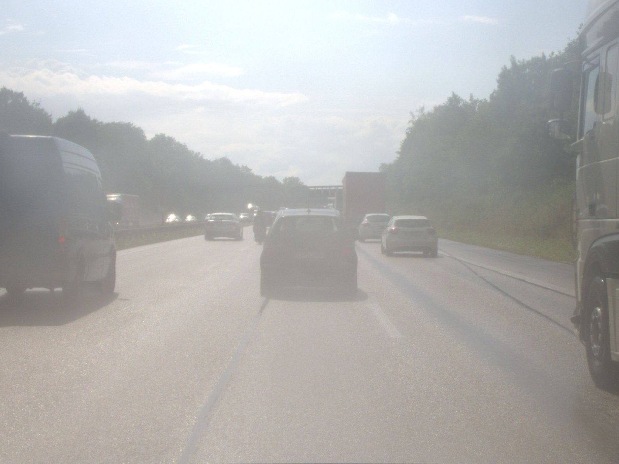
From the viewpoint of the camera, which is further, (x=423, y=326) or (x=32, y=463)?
(x=423, y=326)

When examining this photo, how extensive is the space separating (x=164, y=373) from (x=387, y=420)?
3.14 m

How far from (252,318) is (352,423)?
9.03m

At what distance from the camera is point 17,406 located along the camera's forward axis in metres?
10.0

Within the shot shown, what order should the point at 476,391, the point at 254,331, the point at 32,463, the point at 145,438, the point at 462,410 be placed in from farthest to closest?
the point at 254,331 > the point at 476,391 > the point at 462,410 > the point at 145,438 > the point at 32,463

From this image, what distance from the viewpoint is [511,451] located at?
841cm

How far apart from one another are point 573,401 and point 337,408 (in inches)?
76.7

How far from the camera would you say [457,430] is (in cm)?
913

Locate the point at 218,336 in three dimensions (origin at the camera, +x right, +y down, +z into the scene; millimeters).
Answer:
(-1077, 1228, 15732)

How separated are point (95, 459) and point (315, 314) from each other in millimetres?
11408

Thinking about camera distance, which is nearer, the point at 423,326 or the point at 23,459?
the point at 23,459

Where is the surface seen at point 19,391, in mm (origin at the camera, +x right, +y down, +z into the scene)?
(-2390, 1303, 10931)

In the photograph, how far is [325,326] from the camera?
17.2 m

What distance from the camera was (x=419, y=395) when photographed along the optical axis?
11.0 m

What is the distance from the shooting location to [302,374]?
40.7ft

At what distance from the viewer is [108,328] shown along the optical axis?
16.7m

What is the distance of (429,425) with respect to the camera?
372 inches

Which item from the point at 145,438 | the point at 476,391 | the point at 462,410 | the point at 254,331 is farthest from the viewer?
the point at 254,331

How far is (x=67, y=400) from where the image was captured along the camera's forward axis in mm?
10407

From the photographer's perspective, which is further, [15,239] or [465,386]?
[15,239]

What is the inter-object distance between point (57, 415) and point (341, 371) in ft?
11.7

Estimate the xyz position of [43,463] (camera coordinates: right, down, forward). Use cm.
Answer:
(-159, 138, 796)

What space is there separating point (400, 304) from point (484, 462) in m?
13.3
